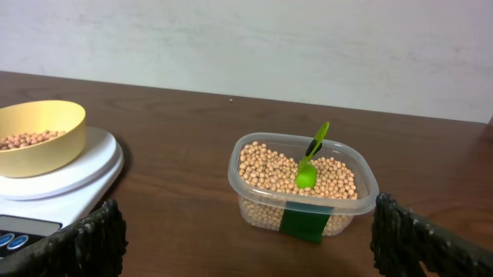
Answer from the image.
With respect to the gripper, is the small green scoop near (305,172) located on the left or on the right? Right
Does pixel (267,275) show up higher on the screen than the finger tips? No
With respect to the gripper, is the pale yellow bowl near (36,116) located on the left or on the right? Left
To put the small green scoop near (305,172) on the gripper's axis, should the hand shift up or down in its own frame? Down
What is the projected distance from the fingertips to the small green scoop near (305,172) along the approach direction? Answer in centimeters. 18.0 centimeters
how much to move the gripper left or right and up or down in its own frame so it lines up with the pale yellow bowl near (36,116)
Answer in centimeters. Left: 28.0 centimeters, then down: 4.2 centimeters
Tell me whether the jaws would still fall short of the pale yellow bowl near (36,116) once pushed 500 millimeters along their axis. No
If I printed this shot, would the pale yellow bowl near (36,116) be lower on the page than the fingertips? No
